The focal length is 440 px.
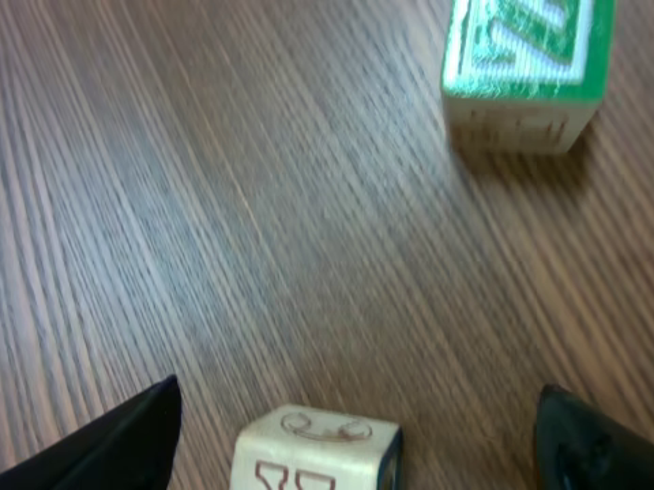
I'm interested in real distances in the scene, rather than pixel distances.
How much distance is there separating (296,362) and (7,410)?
0.336 feet

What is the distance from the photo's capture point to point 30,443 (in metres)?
0.146

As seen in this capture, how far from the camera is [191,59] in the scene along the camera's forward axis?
14.3cm

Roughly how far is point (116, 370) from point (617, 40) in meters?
0.167

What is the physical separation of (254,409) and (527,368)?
7.3 centimetres

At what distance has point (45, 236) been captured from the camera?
0.505ft

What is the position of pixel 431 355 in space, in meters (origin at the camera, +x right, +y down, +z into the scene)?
(0.026, 0.028, 0.110)

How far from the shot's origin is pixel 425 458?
4.22 inches

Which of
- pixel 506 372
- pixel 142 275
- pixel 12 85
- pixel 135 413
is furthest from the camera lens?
pixel 12 85

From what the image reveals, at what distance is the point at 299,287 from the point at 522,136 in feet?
0.225

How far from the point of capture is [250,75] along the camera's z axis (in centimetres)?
13.6

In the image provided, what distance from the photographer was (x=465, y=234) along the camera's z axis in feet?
0.362

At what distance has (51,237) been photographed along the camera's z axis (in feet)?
0.503

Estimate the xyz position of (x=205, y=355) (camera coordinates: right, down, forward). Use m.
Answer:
(-0.035, 0.032, 0.130)

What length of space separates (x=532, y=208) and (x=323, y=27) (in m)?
0.079

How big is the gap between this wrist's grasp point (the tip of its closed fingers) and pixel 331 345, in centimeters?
2.5

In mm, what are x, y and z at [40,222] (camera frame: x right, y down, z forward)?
(-96, -8, 156)

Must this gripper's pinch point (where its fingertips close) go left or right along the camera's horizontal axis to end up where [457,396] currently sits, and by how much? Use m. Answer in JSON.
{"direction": "right", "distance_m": 0.025}

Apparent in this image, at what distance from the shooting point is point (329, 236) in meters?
0.122

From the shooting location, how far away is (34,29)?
167mm

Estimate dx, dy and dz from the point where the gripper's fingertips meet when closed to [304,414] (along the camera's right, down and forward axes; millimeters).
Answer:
(-12, 7, 15)

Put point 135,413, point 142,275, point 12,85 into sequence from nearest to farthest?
point 135,413, point 142,275, point 12,85

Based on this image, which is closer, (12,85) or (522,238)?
(522,238)

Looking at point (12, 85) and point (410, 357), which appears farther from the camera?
point (12, 85)

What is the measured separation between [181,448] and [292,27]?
127mm

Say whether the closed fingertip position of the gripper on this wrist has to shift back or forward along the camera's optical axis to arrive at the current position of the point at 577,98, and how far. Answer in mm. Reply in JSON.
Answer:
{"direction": "back", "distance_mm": 17}

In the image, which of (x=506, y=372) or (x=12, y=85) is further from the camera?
(x=12, y=85)
